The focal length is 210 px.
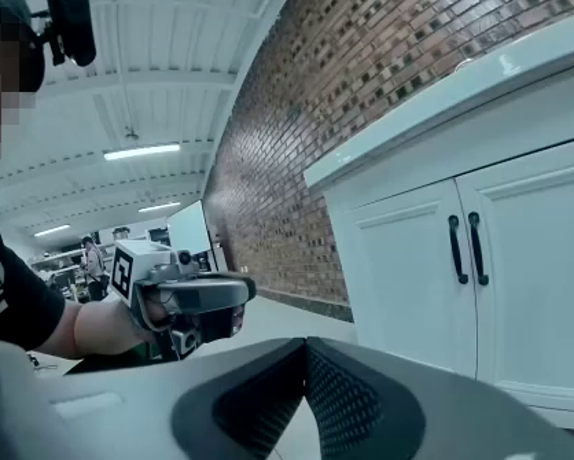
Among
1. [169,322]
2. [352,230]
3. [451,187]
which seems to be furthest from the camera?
[352,230]

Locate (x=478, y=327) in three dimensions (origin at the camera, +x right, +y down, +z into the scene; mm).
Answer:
(340, 175, 261)

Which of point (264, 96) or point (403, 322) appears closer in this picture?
point (403, 322)

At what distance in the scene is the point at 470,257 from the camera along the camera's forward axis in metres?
0.270

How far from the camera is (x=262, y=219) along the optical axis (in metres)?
2.253

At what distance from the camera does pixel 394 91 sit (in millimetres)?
726

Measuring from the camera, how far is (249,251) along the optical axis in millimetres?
2955

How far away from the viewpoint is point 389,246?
16.66 inches

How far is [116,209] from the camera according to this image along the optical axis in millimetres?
4139

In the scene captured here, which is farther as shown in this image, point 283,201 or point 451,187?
point 283,201

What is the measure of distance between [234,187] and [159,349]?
9.649 feet

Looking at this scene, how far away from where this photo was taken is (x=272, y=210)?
2006mm

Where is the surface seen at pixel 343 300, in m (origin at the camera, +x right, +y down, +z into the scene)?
(0.384, 0.478, 1.329)

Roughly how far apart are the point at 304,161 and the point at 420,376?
1.460 meters

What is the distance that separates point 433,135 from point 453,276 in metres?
0.257

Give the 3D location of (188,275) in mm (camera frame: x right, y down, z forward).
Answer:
(-129, 59, 258)

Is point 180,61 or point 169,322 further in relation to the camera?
point 180,61

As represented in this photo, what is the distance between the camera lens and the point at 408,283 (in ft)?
1.285

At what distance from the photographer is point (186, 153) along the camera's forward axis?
135.13 inches

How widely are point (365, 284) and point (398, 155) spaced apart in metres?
0.326

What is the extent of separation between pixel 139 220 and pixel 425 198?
5.633 meters

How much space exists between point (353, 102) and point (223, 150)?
9.025ft

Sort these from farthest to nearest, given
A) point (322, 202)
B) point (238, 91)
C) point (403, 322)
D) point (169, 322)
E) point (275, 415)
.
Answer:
point (238, 91)
point (322, 202)
point (403, 322)
point (169, 322)
point (275, 415)
